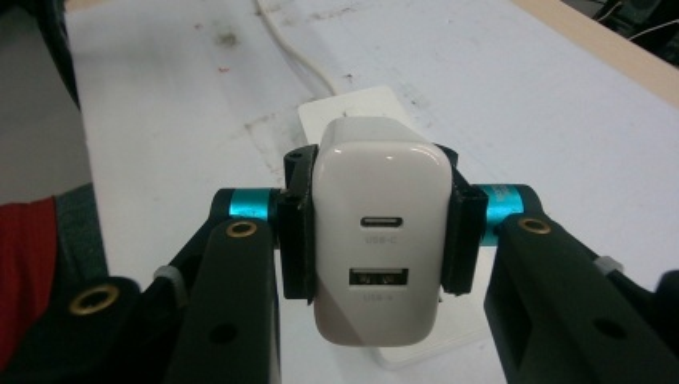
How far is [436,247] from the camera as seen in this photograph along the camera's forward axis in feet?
0.30

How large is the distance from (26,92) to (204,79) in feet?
5.01

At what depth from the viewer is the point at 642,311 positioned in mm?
64

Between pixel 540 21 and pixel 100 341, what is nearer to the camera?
pixel 100 341

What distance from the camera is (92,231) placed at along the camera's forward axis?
42.0cm

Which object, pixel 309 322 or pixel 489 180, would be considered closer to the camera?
pixel 309 322

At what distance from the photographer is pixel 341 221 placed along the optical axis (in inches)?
3.48

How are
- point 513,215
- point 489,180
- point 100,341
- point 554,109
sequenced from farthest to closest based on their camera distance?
point 554,109 → point 489,180 → point 513,215 → point 100,341

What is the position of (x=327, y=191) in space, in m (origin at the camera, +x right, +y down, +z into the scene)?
(-0.003, 0.000, 0.086)

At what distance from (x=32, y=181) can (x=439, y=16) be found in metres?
1.35

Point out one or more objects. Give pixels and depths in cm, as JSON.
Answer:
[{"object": "strip", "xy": [353, 109], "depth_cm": 29.5}, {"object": "white USB charger", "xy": [381, 232], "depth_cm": 8.9}]

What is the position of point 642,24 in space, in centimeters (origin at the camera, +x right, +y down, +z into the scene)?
(107.2, -58.9, 122.2)

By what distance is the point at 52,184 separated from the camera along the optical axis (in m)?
1.12

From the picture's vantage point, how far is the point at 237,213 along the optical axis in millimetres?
91

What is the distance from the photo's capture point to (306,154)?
10.8cm

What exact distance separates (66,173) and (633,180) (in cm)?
143.7

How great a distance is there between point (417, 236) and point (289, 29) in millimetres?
394

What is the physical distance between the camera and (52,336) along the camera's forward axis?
50mm
